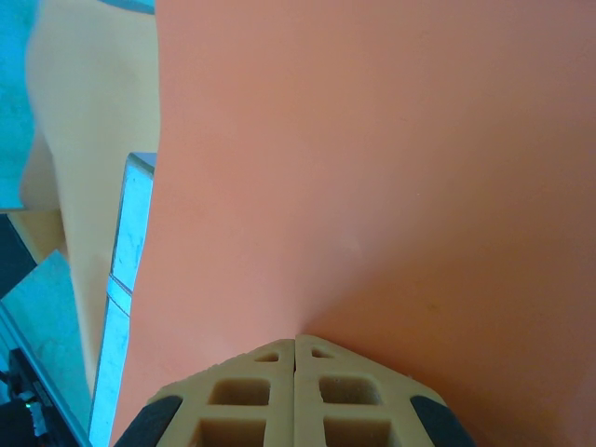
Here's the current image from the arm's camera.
How far does the camera sit from pixel 293,354 in cm? A rough figure will do. Number only. -> 8
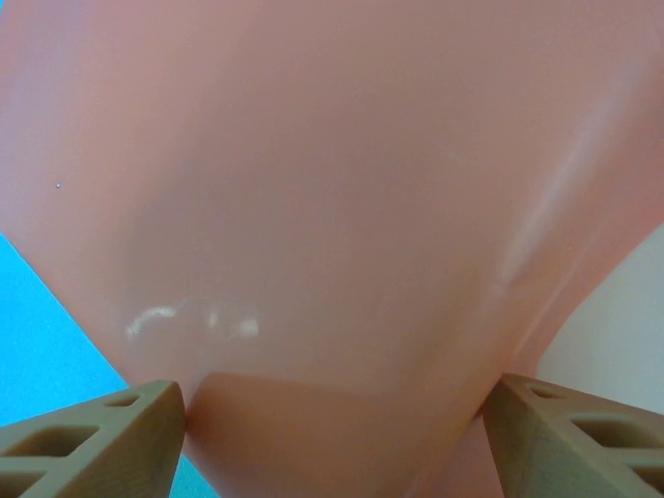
How far does the camera sit from pixel 541,479 in cm? A rough figure will do. Number only. -> 7
